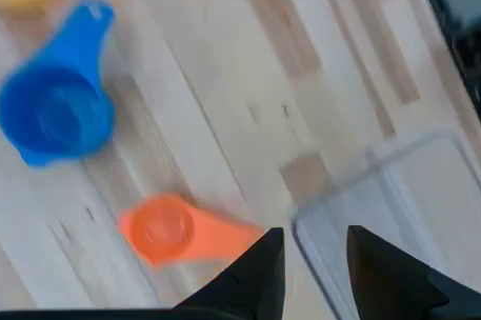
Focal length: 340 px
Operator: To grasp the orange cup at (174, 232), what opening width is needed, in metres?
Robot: That'd be about 0.053 m.
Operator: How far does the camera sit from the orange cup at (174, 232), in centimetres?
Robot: I'd estimate 32.0 cm.
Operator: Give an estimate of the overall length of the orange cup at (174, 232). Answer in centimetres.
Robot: Around 9.8 cm, longest side.
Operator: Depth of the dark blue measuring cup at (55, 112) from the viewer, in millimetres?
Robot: About 310 mm from the camera.
